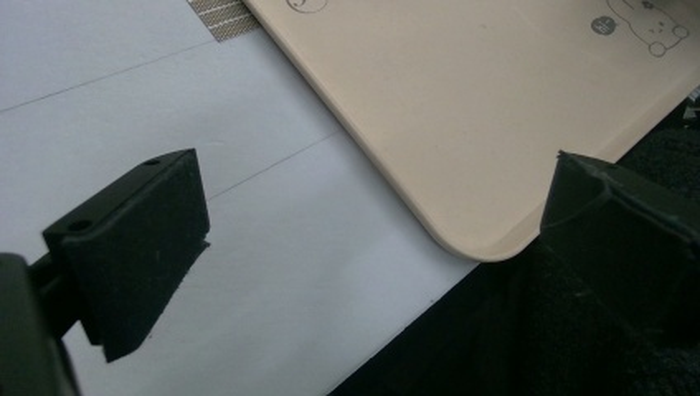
Q: Please tell me the depth of point (179, 20) as seen from the camera. (in cm) No need to be exact.
A: 22 centimeters
Q: Please tell me the depth of point (545, 378) as seen from the camera. (in cm) No need to be exact.
A: 17 centimeters
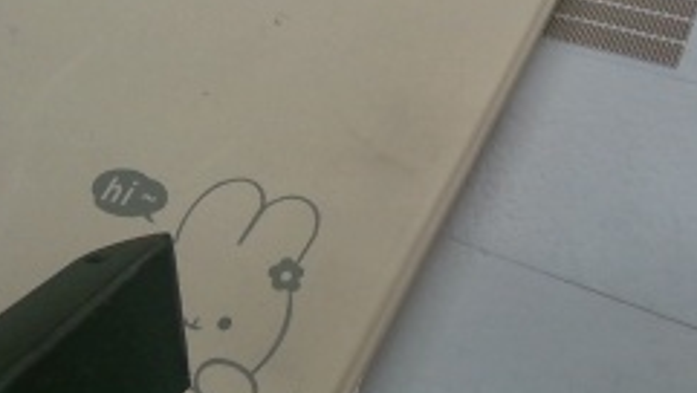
Q: Please tell me the depth of point (409, 183) as seen from the camera. (in cm) No need to be exact.
A: 21 centimeters
Q: Please tell me the depth of point (15, 70) as seen from the camera. (in cm) No need to be exact.
A: 29 centimeters
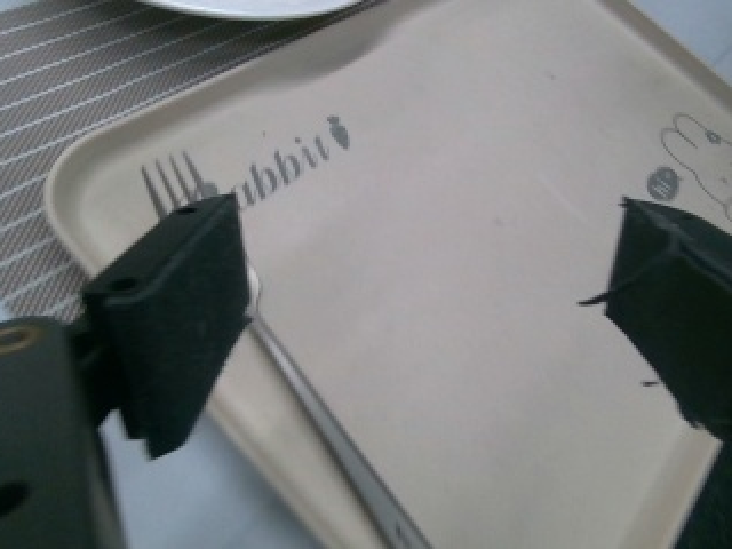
Q: Please tell me the depth of point (403, 394) as seen from the camera. (in cm) No need to be exact.
A: 19 centimeters
Q: Please tell me the depth of point (147, 138) as seen from the camera. (in cm) No need to be exact.
A: 22 centimeters
